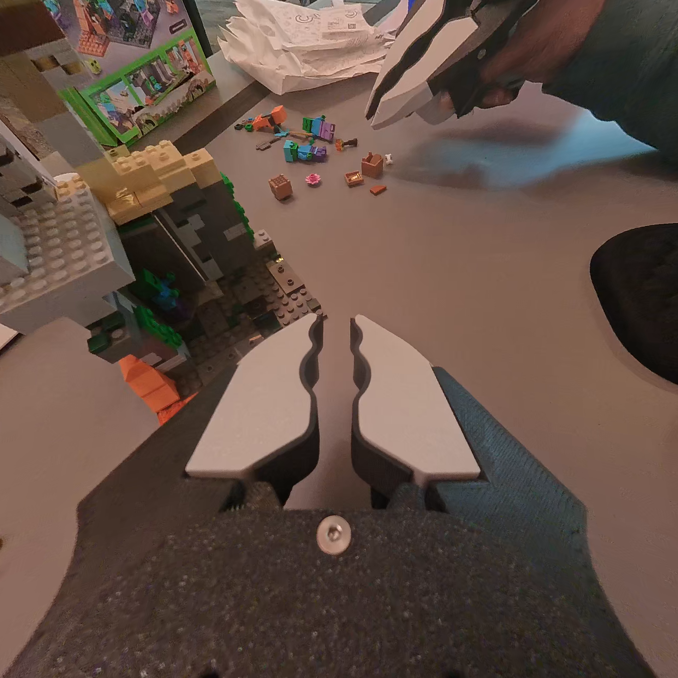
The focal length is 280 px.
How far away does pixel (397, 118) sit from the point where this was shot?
Maybe 24.6 centimeters.
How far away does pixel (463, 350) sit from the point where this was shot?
Maybe 19.0 centimeters.
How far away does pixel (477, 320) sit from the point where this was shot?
Maybe 20.0 centimeters.
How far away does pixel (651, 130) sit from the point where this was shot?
Maybe 23.5 centimeters.
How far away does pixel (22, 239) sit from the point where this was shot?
Maybe 12.7 centimeters.
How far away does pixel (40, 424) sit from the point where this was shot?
Maybe 19.0 centimeters.
